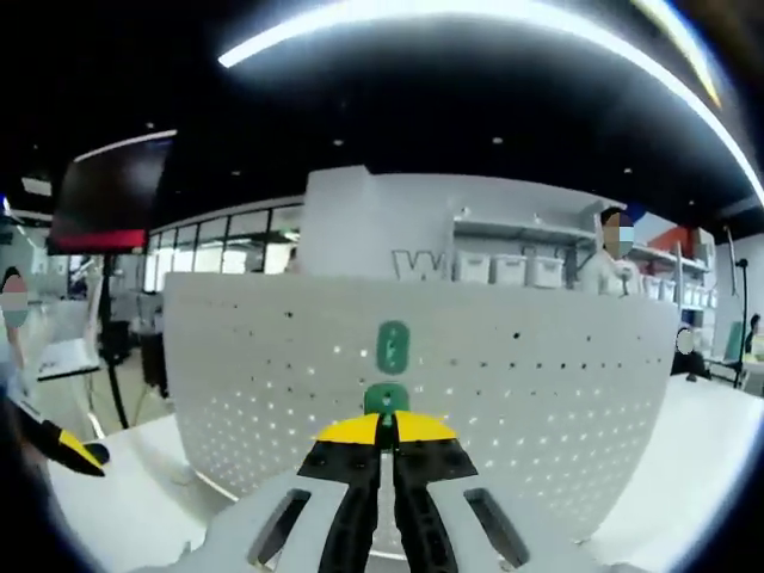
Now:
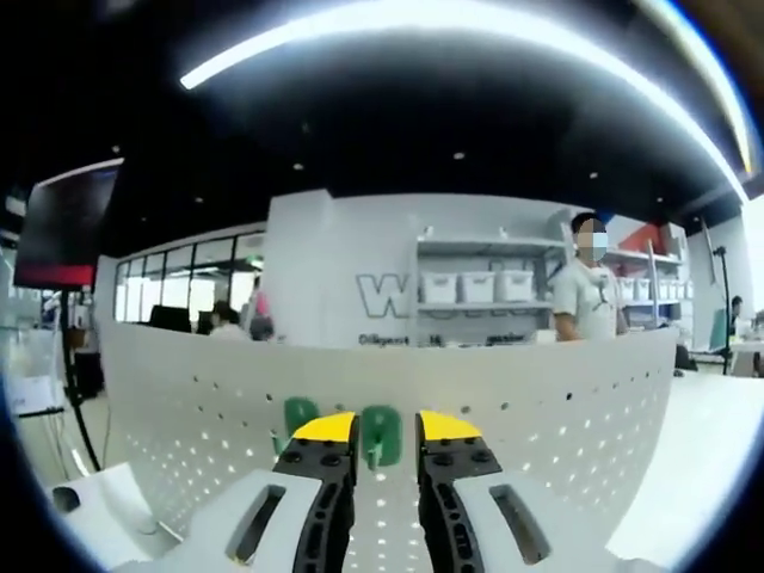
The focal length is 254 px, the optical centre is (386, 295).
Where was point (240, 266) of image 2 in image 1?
[275, 238]
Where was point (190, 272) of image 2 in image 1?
[222, 243]
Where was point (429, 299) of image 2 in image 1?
[462, 277]
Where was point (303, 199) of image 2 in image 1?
[342, 175]
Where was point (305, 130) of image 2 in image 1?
[343, 108]
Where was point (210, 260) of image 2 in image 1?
[244, 232]
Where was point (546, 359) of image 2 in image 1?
[570, 304]
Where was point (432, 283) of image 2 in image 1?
[466, 262]
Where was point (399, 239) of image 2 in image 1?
[435, 218]
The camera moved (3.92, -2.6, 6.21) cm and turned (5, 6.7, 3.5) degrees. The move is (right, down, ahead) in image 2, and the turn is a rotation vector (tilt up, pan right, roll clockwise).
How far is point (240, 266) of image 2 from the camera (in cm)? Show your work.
In image 1: (275, 238)
Lens distortion: too large to triangulate
Estimated depth ≈ 334.3 cm
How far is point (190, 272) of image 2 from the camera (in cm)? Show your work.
In image 1: (222, 243)
Lens distortion: too large to triangulate
Estimated depth ≈ 344.3 cm
